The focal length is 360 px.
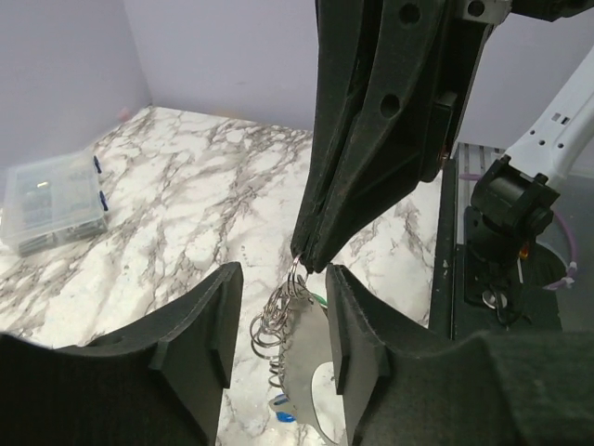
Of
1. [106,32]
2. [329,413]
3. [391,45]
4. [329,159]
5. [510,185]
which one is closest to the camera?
[391,45]

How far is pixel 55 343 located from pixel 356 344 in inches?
18.52

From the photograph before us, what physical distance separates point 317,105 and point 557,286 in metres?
0.489

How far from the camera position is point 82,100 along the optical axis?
2.392 feet

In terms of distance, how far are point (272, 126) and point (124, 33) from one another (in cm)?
38.3

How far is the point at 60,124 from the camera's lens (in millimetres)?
696

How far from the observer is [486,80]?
657 millimetres

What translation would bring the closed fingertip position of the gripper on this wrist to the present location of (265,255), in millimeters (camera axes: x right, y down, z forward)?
(-43, 21, 384)

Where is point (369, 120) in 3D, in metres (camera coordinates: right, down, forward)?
(0.029, -0.044, 0.150)

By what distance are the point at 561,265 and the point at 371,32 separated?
528 mm

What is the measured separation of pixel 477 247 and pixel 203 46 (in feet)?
2.237

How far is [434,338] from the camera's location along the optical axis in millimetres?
76

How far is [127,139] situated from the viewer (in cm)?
77.6

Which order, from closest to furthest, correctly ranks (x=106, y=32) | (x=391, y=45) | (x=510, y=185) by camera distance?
(x=391, y=45), (x=510, y=185), (x=106, y=32)

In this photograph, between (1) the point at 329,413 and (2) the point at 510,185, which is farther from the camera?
(2) the point at 510,185

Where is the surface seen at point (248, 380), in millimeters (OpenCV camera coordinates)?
(-57, 168, 398)

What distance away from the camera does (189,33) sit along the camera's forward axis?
2.543ft

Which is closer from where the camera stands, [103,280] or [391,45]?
[391,45]

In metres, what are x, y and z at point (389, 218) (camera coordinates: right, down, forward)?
(0.145, -0.014, 0.591)

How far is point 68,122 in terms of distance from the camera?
2.330 ft

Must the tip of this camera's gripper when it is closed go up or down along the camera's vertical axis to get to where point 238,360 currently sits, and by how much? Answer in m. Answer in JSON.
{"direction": "down", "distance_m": 0.133}

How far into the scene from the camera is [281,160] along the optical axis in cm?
71.4

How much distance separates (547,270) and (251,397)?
438 millimetres

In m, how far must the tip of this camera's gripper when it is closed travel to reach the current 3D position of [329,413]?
0.286

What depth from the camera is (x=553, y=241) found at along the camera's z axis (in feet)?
1.816

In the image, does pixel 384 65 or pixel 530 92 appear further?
pixel 530 92

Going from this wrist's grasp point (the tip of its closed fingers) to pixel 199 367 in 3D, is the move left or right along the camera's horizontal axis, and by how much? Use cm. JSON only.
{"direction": "left", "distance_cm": 1.9}
